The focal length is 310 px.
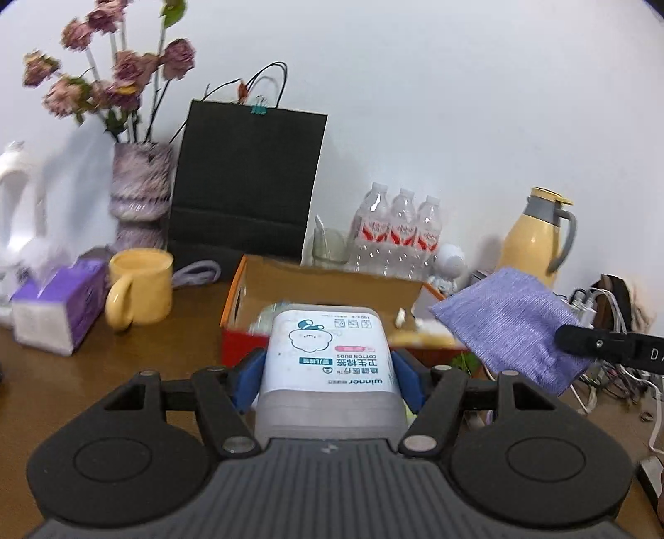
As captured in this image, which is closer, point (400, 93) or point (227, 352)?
point (227, 352)

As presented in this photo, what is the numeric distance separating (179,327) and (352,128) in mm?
498

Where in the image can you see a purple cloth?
(510, 324)

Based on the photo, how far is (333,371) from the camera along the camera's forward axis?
0.404 ft

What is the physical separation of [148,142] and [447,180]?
0.627 m

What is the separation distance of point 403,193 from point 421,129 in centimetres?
15.5

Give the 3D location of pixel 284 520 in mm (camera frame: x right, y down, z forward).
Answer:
(-8, 40, 39)

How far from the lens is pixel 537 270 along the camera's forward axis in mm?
512

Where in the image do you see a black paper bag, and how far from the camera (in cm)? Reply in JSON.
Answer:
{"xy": [248, 182], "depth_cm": 50.4}

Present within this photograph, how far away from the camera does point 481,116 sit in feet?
1.971

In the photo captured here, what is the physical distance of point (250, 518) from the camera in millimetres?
38

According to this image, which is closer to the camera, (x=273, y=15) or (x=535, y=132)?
(x=273, y=15)

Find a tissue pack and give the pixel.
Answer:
[57, 307]

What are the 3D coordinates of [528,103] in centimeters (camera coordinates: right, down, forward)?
(51.3, -45.3, 59.2)

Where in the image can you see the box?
[240, 290]

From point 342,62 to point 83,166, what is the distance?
2.101 feet

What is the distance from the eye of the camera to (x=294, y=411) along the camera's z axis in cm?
10.5

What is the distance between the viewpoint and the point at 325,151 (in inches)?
23.74

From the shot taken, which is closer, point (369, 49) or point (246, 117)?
point (246, 117)

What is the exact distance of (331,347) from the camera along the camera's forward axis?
136 mm

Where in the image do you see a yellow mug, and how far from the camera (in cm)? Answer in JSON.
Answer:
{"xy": [138, 285], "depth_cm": 34.4}

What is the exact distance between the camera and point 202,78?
1.662ft

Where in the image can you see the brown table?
(62, 381)
